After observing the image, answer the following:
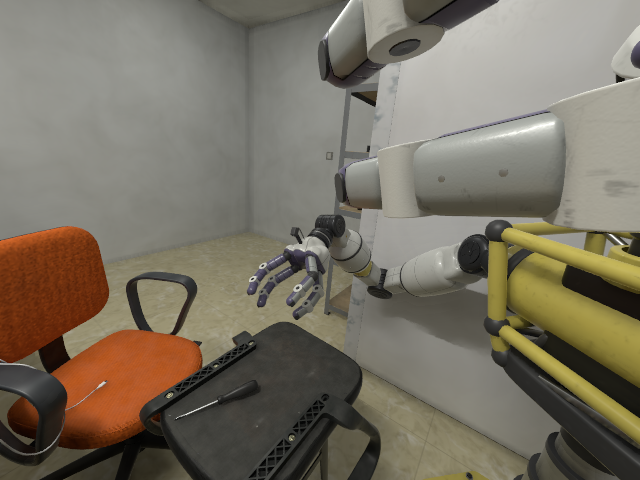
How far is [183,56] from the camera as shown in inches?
104.66

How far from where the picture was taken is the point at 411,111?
1093 millimetres

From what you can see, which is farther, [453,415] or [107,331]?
[107,331]

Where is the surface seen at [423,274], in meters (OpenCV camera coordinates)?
(0.368, 0.123, 0.916)

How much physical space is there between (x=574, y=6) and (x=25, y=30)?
10.257 ft

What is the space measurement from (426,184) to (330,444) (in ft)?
4.47

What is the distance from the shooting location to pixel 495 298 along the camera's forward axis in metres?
0.60

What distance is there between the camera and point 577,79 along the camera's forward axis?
2.636 ft

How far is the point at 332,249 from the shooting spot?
98.7cm

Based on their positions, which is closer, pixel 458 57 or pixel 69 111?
pixel 458 57

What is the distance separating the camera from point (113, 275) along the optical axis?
7.673ft

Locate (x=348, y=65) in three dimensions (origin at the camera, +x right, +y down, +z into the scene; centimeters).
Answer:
(1.2, -7.2, 10.7)

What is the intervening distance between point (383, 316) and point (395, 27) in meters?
1.42

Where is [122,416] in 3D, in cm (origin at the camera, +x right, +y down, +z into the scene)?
(-56.3, 50.3, 73.4)

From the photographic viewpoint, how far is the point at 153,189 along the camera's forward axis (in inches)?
107.36

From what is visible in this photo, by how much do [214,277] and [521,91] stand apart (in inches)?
97.37

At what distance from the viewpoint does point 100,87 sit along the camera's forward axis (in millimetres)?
2202

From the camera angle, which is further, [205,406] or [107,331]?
[107,331]

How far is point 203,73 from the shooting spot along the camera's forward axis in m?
2.86

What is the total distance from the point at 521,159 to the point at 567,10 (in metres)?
1.22

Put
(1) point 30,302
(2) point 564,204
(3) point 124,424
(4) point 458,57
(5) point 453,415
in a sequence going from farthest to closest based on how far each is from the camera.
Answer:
(5) point 453,415 → (4) point 458,57 → (1) point 30,302 → (3) point 124,424 → (2) point 564,204

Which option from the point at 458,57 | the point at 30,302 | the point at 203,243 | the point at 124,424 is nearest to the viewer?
the point at 124,424

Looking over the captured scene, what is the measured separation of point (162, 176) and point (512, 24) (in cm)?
301.7
